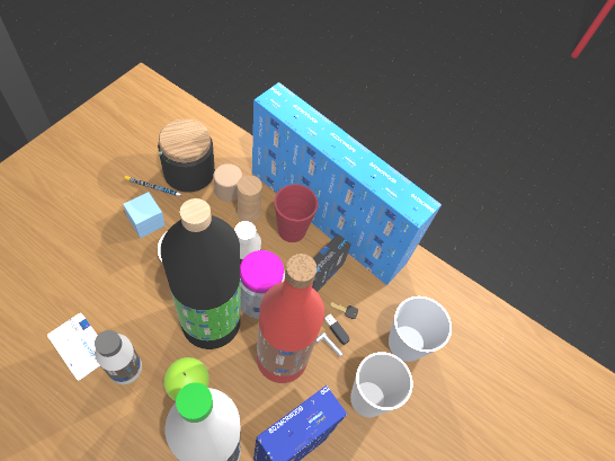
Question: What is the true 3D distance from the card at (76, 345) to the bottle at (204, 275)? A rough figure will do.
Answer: 310 mm

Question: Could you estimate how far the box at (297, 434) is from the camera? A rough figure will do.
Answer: 560 mm

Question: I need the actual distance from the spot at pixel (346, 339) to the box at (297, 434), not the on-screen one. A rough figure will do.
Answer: 249 mm

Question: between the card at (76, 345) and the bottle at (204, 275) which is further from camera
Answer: The card

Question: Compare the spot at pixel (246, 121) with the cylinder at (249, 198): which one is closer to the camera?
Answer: The cylinder at (249, 198)

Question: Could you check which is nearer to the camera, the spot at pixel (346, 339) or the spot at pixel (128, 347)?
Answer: The spot at pixel (128, 347)

